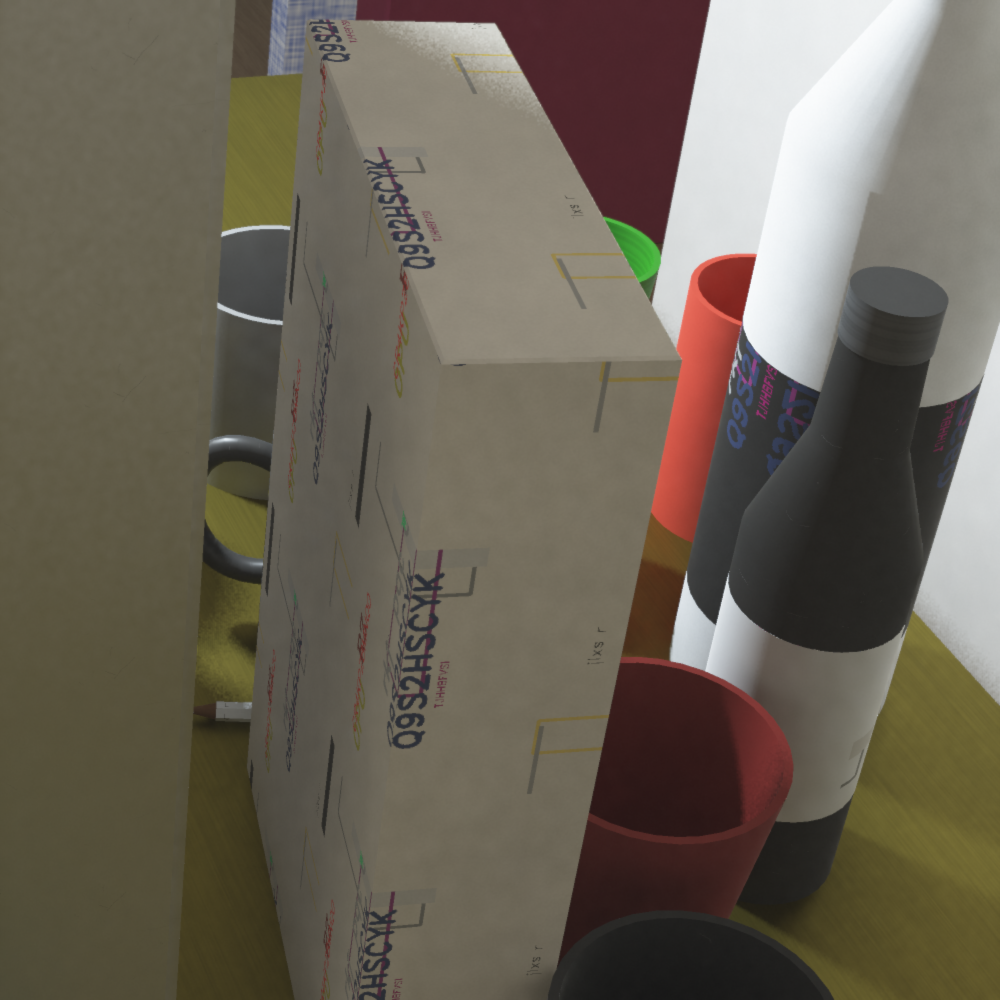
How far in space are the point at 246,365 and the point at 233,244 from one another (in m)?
0.07

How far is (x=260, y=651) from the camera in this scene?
736 millimetres

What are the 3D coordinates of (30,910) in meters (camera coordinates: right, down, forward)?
(-0.122, 0.107, 0.559)

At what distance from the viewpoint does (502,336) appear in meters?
0.48

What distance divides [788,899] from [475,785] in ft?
0.79

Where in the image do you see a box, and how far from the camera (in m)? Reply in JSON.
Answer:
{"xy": [443, 520], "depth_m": 0.496}

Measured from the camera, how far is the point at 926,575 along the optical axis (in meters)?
1.25

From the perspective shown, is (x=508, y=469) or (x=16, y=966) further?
(x=16, y=966)

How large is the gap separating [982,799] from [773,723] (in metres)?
0.17

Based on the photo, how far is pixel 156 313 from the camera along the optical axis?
462 mm

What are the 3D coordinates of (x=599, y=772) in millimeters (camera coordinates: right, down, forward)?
(33, 91, 717)

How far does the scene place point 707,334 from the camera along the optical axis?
2.876ft

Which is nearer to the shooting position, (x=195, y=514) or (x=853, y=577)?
(x=195, y=514)

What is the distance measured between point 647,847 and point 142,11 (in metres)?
0.31

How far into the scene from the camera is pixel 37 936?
0.56 m

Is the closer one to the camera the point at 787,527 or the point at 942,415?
the point at 787,527

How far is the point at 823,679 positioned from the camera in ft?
2.28

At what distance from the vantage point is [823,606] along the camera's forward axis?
2.225 feet
